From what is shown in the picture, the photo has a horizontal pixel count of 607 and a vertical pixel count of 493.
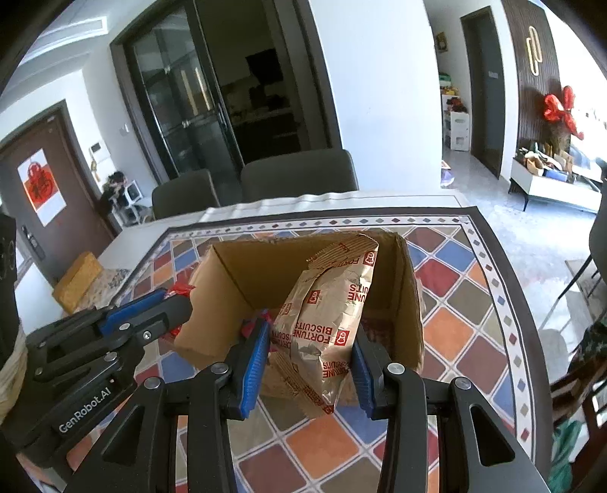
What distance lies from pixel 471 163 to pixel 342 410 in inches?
128.02

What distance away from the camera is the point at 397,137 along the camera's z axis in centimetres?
111.4

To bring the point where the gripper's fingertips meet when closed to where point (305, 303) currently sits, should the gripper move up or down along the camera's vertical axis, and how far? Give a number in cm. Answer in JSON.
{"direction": "up", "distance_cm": 1.8}

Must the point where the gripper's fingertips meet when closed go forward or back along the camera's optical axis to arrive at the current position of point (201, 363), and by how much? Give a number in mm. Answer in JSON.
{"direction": "forward", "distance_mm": 66}

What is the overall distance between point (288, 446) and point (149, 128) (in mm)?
2157

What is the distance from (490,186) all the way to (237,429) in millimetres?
2770

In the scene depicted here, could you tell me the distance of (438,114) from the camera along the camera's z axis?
3.124 ft

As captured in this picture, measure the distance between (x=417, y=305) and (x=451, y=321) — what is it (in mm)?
189

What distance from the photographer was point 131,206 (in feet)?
5.39

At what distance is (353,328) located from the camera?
9.3 cm

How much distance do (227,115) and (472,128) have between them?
307.3 cm

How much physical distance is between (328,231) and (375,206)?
144 mm

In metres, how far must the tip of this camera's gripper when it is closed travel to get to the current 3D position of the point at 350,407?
0.19

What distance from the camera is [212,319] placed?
0.27 m

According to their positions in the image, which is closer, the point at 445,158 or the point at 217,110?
the point at 217,110

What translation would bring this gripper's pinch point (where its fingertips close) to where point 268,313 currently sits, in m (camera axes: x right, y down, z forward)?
(-0.061, 0.046, 0.230)

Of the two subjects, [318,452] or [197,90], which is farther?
[197,90]

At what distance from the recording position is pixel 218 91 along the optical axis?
115.5 cm

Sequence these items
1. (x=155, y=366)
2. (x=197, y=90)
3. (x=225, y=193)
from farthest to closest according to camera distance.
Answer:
(x=225, y=193), (x=197, y=90), (x=155, y=366)

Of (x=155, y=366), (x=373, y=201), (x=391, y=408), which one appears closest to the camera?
(x=391, y=408)

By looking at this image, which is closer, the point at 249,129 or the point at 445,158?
the point at 445,158

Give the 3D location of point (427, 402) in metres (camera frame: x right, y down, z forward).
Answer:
(0.040, 0.047, 0.060)

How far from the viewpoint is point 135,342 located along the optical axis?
0.08 metres

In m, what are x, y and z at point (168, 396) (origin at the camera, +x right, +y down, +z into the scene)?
(-0.047, 0.046, 0.060)

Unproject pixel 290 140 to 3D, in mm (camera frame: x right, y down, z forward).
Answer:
(-237, -1736, 3048)

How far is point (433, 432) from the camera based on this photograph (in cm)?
18.8

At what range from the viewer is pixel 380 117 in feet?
3.47
